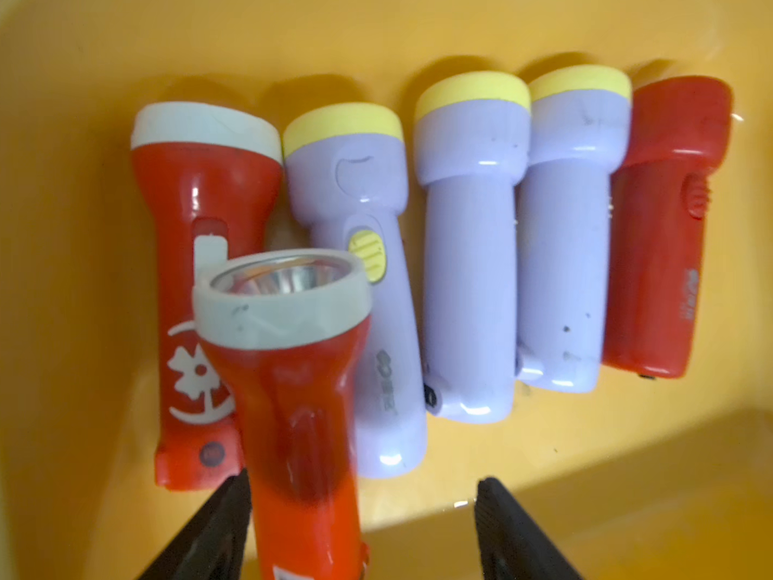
How far in front of the tool tip does the tray seen at [706, 511] sit along the tool axis, ignoring sideways offset?
1) 87 mm 2) 128 mm 3) 59 mm
=> 3) 59 mm
Measure the gap from the fingertips to the red torch seen at [295, 404].
1) 32 mm 2) 22 mm 3) 71 mm 4) 48 mm
=> 1) 32 mm
The tray seen at [706, 511] is the target. How far do I shift sideways and vertically to align?
1) 179 mm to the right, 95 mm down 2) 179 mm to the left, 95 mm down 3) 179 mm to the left, 95 mm up 4) 179 mm to the right, 95 mm up
=> 1) 179 mm to the right, 95 mm down
